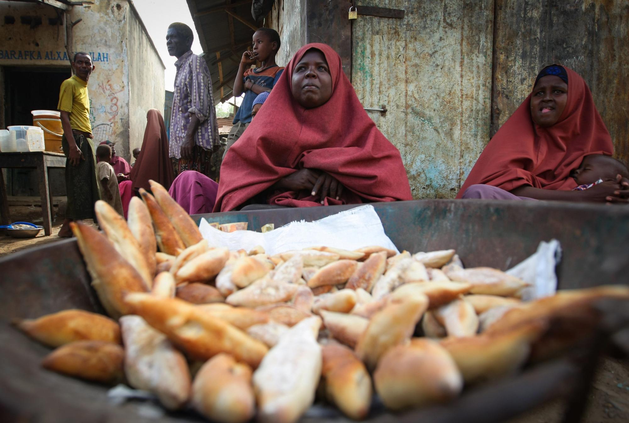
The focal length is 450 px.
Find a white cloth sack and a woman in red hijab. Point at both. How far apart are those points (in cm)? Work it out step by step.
White cloth sack: pixel (308, 233), depth: about 101.3 cm
Woman in red hijab: pixel (312, 143), depth: about 148.0 cm
Gap across the image: about 27.0 cm
Depth gap = 148.0 - 101.3 = 46.7 cm
Distance = sqrt(gap across the image^2 + depth gap^2) = sqrt(27.0^2 + 46.7^2) = 53.9 cm
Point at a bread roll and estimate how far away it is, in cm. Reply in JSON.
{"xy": [196, 328], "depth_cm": 49.9}
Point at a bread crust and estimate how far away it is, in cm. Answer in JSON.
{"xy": [69, 327], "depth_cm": 52.9}
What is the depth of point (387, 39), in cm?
221.7
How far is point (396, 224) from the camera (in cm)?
109.1
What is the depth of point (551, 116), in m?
1.653
